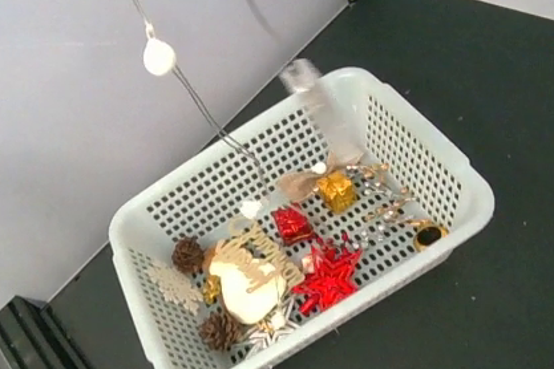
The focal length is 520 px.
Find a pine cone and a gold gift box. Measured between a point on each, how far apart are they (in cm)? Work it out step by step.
Pine cone: pixel (189, 254), depth ≈ 63.2 cm
Gold gift box: pixel (336, 189), depth ≈ 59.7 cm
Offset across the image ≈ 18.9 cm
Depth offset = 63.2 − 59.7 = 3.5 cm
Total distance = √(offset across the image² + depth offset²) = √(18.9² + 3.5²) = 19.2 cm
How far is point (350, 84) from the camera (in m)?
0.590
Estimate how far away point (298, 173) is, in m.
0.646
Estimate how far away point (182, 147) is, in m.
0.814
